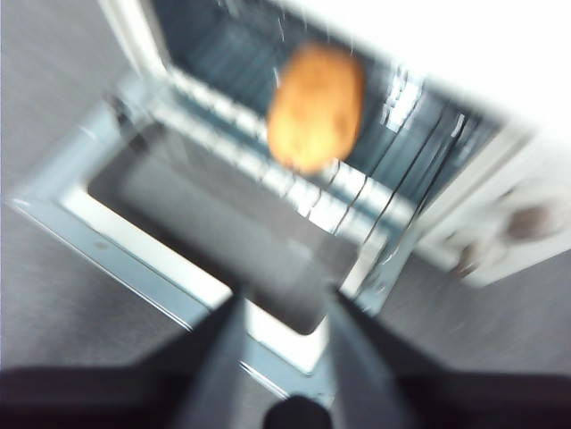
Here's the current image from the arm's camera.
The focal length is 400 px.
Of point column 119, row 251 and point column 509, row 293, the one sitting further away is point column 509, row 293.
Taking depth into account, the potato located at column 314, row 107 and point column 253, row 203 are 13 centimetres apart.
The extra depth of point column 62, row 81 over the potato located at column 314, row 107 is 14 centimetres.
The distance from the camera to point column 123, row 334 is 32 centimetres.
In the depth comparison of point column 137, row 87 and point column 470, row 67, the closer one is point column 470, row 67.
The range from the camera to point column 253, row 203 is 37 centimetres.
